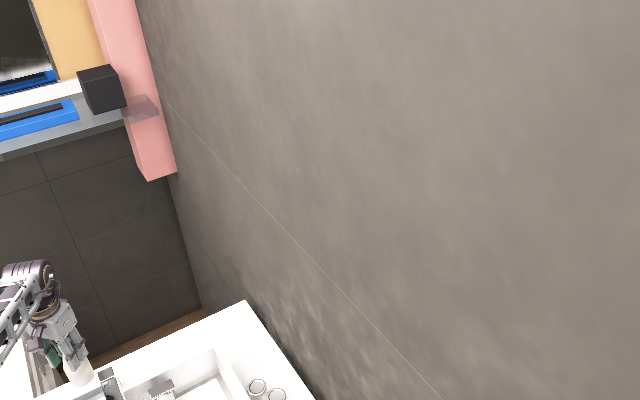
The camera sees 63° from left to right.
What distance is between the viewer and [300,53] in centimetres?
76.1

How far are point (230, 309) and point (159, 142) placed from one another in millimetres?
625

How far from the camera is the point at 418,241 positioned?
2.190 ft

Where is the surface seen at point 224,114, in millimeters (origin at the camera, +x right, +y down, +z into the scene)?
(-212, -190, 1169)

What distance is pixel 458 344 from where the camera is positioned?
673mm

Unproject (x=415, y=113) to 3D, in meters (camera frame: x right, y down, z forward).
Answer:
(0.105, -0.095, 0.580)

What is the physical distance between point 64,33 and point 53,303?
92.8 centimetres

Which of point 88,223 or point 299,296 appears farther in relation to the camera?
point 88,223

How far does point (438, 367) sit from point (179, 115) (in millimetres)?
1098

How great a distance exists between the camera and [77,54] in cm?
164.4

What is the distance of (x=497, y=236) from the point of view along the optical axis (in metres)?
0.54

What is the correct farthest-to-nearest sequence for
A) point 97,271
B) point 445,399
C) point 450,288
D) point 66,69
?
point 97,271 > point 66,69 > point 445,399 > point 450,288

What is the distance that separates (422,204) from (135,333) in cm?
209.7

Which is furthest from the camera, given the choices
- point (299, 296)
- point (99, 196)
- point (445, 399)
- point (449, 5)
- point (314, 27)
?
point (99, 196)

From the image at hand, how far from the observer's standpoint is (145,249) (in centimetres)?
220.5

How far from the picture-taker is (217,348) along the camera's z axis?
1299 mm

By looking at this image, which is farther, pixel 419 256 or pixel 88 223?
pixel 88 223

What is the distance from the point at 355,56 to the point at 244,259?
94.2cm

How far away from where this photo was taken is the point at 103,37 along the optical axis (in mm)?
1531

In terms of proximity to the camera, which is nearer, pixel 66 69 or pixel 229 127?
pixel 229 127

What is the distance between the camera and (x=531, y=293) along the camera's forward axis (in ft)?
1.72

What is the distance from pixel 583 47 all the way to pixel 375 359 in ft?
2.21

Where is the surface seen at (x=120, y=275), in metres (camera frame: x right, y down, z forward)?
(-0.833, 0.315, 2.201)
